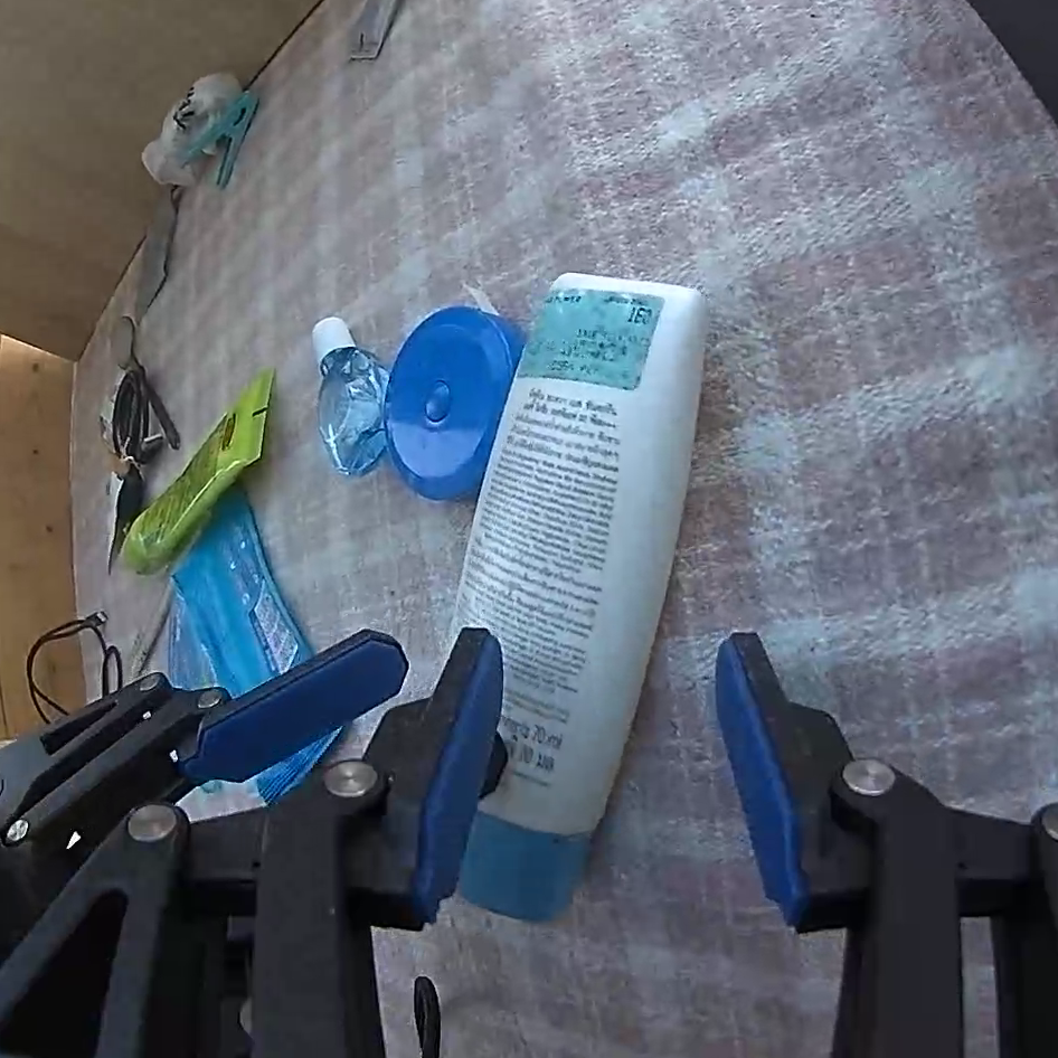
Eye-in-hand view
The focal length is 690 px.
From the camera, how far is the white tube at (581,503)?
12.5 cm.
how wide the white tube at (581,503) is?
4.0 cm.
